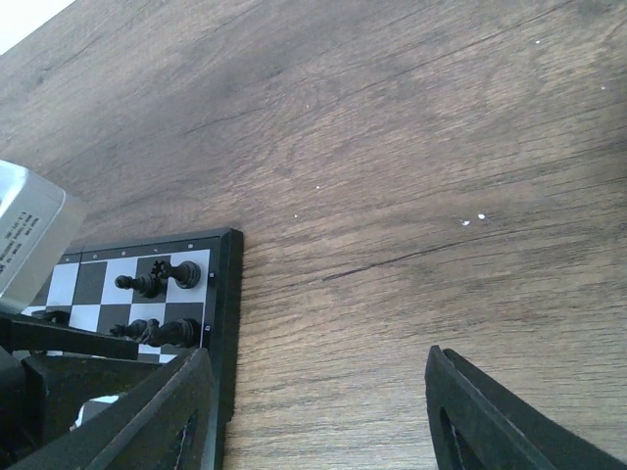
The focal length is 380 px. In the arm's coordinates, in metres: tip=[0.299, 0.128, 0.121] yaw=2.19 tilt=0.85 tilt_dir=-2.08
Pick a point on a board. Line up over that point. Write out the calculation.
Board: pixel (79, 288)
Where the gripper would land: (413, 366)
Error right in the image ≈ -0.240 m
Error up in the image ≈ 0.052 m
Image right, in the arm's axes = (cos(yaw), sin(yaw)) = (cos(2.19), sin(2.19)) = (-0.580, 0.814)
Image up, in the arm's axes = (-sin(yaw), cos(yaw)) = (-0.814, -0.580)
Move = error right × image right + error up × image up = -0.240 × (-0.580, 0.814) + 0.052 × (-0.814, -0.580) = (0.097, -0.226) m
Target = tip + move = (0.299, 0.128) + (0.097, -0.226) = (0.396, -0.098) m
Distance to move = √(0.097² + (-0.226)²) = 0.246 m
Already lined up (within 0.02 m)? 0.246 ≥ 0.02, so no
